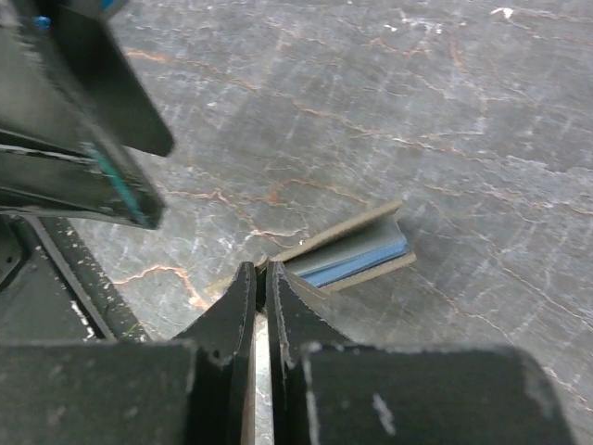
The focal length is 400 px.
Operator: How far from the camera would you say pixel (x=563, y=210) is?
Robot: It's about 22.9cm away.
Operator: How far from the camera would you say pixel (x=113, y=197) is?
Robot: Roughly 15.0cm from the viewpoint.
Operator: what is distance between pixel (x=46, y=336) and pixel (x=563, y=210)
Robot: 37.2cm or so.
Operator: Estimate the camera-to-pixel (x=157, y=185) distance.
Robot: 32.1cm from the camera.
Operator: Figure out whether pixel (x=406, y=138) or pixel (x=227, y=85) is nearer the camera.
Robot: Going with pixel (x=406, y=138).
